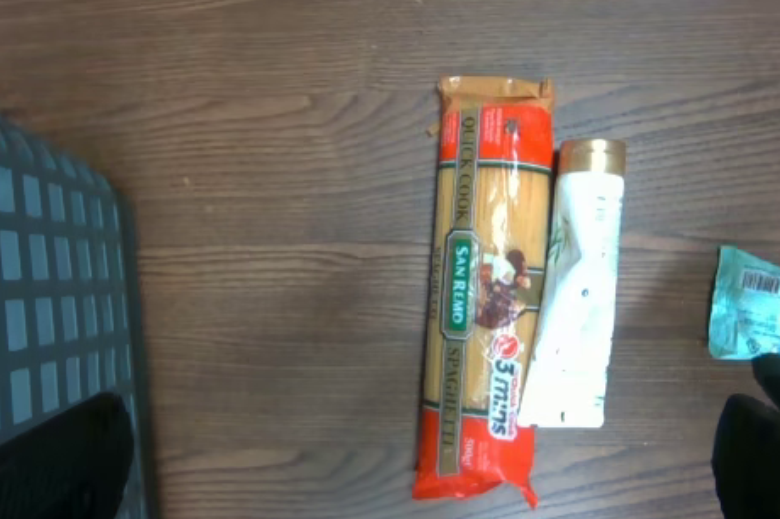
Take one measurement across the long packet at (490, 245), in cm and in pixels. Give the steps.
True size ≈ 30.9 cm
Endpoints: (475, 494), (501, 79)
Size in the image = √((501 − 475)² + (494 − 79)²) = 416 px
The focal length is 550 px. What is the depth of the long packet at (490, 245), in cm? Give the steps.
Distance = focal length × true size ÷ size in the image = 550 × 30.9 ÷ 416 = 40.9 cm
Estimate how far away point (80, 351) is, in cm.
33.6
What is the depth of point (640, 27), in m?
0.446
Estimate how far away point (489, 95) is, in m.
0.426
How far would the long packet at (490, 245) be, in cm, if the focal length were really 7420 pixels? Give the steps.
Distance = focal length × true size ÷ size in the image = 7420 × 30.9 ÷ 416 = 551.1 cm
